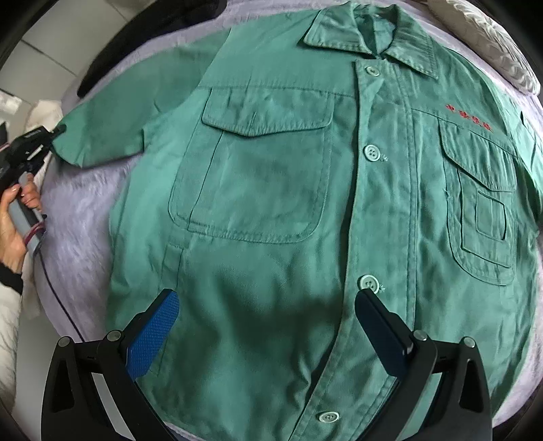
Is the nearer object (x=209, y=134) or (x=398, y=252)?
(x=398, y=252)

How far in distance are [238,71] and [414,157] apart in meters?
0.193

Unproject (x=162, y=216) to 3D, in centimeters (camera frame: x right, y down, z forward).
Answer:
(-9.1, -1.2, 16.6)

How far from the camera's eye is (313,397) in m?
0.103

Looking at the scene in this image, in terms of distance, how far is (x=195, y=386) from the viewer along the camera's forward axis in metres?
0.128

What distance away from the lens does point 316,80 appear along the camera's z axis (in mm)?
159

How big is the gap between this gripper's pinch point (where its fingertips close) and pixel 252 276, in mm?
13

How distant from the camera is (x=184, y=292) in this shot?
0.145m

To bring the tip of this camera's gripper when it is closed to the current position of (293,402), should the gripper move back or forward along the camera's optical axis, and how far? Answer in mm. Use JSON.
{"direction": "back", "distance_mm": 23}

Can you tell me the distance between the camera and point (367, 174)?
140 millimetres

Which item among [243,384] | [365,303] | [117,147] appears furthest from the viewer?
[117,147]

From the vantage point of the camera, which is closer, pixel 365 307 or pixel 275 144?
pixel 365 307

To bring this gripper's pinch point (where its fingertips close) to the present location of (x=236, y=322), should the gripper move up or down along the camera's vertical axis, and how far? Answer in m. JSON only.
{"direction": "down", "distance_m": 0.023}

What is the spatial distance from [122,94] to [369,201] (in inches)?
13.23

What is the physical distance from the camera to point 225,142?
6.70 inches

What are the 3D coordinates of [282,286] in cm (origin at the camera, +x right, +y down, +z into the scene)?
(1.0, 3.4, 12.6)

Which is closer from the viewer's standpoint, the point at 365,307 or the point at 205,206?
the point at 365,307

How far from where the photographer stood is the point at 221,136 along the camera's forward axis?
6.79 inches

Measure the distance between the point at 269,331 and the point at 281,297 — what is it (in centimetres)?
2.3

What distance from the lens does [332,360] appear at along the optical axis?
0.357 feet

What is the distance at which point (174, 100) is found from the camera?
0.609 feet

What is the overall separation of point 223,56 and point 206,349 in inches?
11.85

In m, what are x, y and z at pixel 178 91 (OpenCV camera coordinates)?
(-0.102, -0.161, 0.187)

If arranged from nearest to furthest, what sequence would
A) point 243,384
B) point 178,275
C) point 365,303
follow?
point 365,303 → point 243,384 → point 178,275

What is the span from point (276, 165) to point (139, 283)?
15.4 centimetres

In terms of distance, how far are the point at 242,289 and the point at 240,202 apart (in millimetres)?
63

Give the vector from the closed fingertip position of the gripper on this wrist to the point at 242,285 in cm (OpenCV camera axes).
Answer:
(-1.7, -0.2, 0.3)
